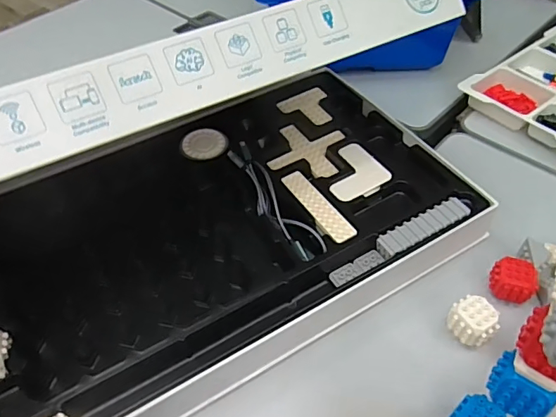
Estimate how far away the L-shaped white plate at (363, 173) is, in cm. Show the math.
Edges: (337, 152), (379, 189)
Actual size ≈ 6.0 cm
Size in pixels = √((379 - 337)² + (189 - 152)²) = 56 px
Focal length ≈ 470 px
Distance from the camera = focal length · actual size / size in pixels = 470 · 6.0 / 56 = 50.4 cm
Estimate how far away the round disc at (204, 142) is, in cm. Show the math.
Edges: (180, 149), (228, 139)
Actual size ≈ 5.7 cm
Size in pixels = √((228 - 180)² + (149 - 139)²) = 49 px
Distance from the camera = focal length · actual size / size in pixels = 470 · 5.7 / 49 = 54.7 cm
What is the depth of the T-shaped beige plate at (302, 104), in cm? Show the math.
Edges: (282, 112), (326, 94)
Actual size ≈ 5.8 cm
Size in pixels = √((326 - 282)² + (112 - 94)²) = 48 px
Distance from the camera = focal length · actual size / size in pixels = 470 · 5.8 / 48 = 56.8 cm
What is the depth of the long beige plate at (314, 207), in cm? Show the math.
Edges: (285, 175), (347, 240)
Actual size ≈ 9.1 cm
Size in pixels = √((347 - 285)² + (240 - 175)²) = 90 px
Distance from the camera = focal length · actual size / size in pixels = 470 · 9.1 / 90 = 47.5 cm
